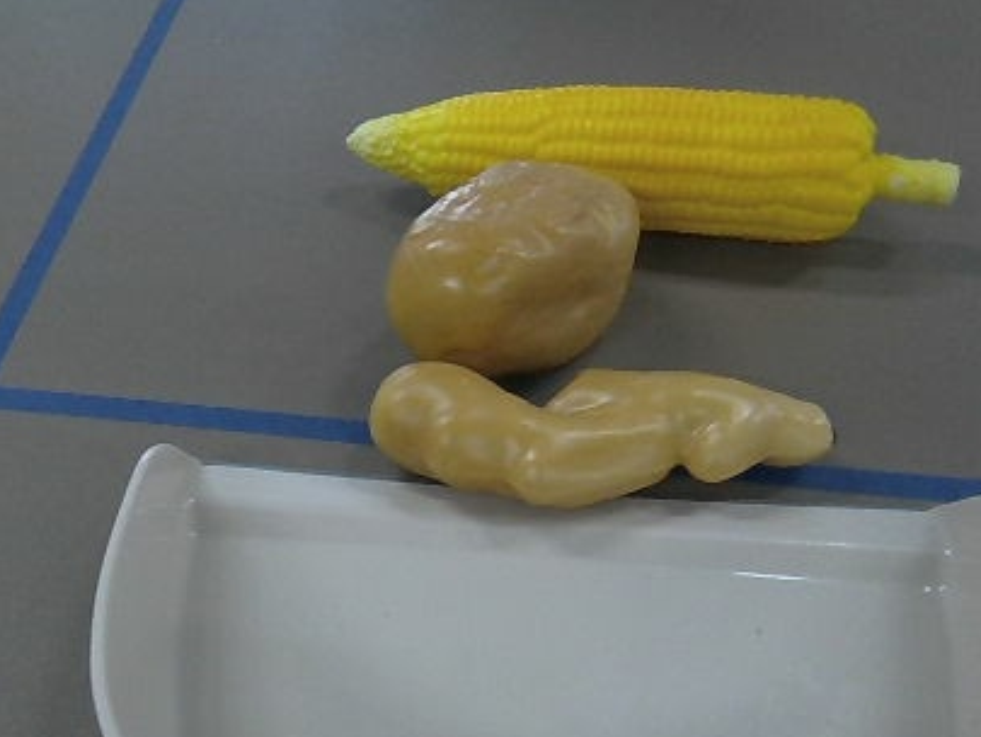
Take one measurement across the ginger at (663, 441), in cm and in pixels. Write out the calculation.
Physical span ≈ 13.4 cm
Edge pixels: (371, 430), (828, 448)
Span in the image = √((828 - 371)² + (448 - 430)²) = 457 px
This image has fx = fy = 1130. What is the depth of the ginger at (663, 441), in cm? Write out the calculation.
Distance = focal length · physical span / span in the image = 1130 · 13.4 / 457 = 33.1 cm
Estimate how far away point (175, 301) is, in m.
0.400
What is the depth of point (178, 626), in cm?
30.8
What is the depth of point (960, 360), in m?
0.368
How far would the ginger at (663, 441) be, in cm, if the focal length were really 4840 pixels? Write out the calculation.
Distance = focal length · physical span / span in the image = 4840 · 13.4 / 457 = 141.9 cm
